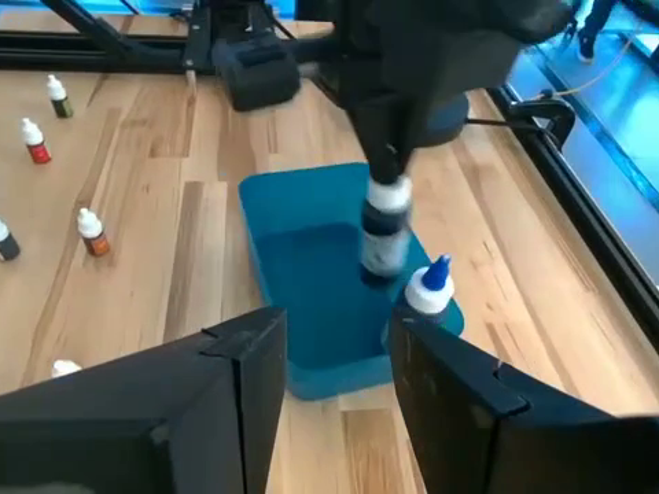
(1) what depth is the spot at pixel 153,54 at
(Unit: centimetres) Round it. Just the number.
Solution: 58
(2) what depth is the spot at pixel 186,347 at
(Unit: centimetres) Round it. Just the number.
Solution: 7
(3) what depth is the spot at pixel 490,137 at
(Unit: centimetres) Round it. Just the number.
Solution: 57
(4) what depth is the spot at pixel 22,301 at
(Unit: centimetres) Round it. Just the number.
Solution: 34
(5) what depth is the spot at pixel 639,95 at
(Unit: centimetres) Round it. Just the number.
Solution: 258
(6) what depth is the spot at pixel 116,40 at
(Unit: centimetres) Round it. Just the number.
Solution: 55
